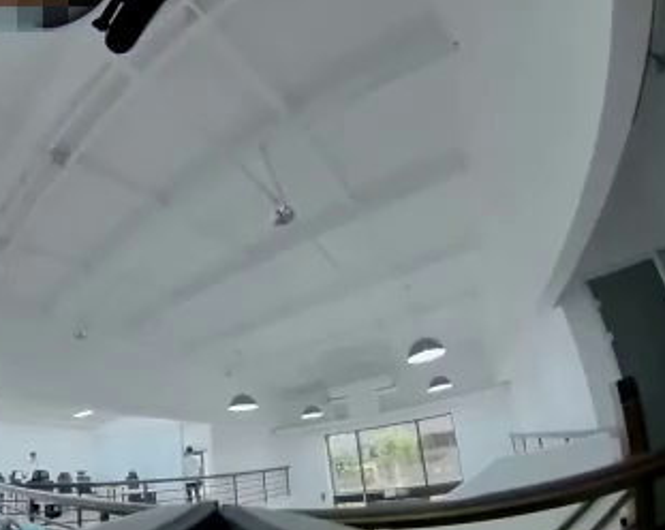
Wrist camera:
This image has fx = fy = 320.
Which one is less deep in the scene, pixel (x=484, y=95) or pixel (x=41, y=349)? Pixel (x=484, y=95)
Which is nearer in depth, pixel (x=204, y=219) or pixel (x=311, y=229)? Pixel (x=204, y=219)
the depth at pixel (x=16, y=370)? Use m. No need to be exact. 2.7m
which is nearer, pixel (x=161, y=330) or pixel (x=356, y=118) Pixel (x=356, y=118)
